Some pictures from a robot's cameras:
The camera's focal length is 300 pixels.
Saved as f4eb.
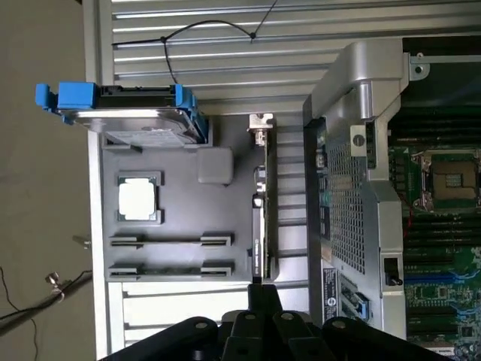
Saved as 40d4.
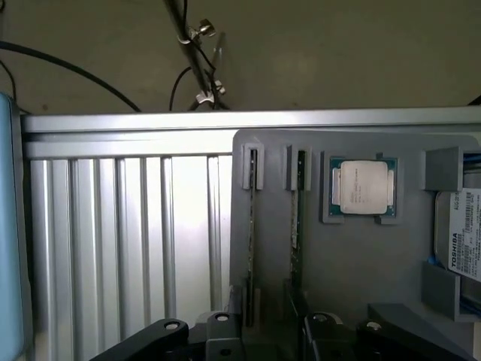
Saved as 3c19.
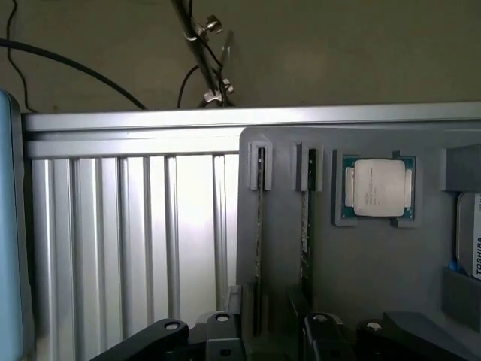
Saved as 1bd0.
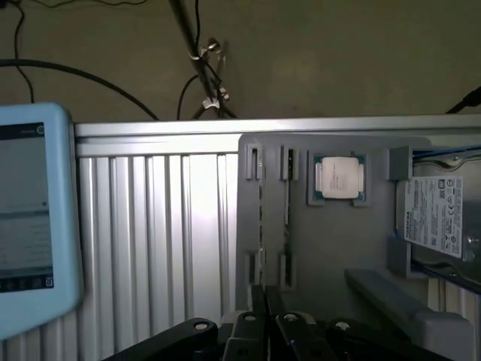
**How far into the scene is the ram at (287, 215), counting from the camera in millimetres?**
300

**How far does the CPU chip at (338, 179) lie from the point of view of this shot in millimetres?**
301

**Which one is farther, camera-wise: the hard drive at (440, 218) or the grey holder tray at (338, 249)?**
grey holder tray

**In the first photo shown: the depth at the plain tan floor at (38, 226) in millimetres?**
1220

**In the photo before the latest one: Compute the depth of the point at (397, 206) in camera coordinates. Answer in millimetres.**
217

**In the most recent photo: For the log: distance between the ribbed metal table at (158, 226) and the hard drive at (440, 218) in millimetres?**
268

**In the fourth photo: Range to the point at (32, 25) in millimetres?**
1196

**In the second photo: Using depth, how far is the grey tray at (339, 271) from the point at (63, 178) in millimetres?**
247

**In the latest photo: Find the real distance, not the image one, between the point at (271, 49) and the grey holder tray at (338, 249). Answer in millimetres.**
1055

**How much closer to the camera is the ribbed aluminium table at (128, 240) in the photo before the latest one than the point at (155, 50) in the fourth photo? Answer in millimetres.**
942

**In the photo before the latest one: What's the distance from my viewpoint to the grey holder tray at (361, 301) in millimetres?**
231

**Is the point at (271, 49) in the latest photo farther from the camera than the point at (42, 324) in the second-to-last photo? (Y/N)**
Y.

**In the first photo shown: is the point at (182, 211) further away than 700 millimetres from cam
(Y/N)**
N.

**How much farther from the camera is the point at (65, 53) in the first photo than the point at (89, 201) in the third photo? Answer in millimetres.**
1002

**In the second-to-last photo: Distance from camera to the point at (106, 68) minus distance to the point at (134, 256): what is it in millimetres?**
868

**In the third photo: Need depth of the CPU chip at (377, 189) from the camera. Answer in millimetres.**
217

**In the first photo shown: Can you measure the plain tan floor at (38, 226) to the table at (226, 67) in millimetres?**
1218

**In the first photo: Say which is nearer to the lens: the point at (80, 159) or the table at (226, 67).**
table at (226, 67)

